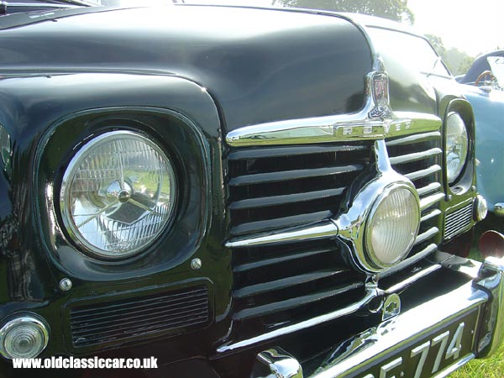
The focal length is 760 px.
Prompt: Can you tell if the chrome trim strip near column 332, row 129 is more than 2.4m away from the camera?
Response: Nope.

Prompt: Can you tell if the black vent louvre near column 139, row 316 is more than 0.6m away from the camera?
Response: Yep.

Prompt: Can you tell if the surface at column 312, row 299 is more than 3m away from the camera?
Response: Nope.

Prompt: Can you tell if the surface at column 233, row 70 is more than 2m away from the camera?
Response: Nope.

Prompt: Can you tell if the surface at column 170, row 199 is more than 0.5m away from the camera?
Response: Yep.

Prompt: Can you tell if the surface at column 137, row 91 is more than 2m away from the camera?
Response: Nope.

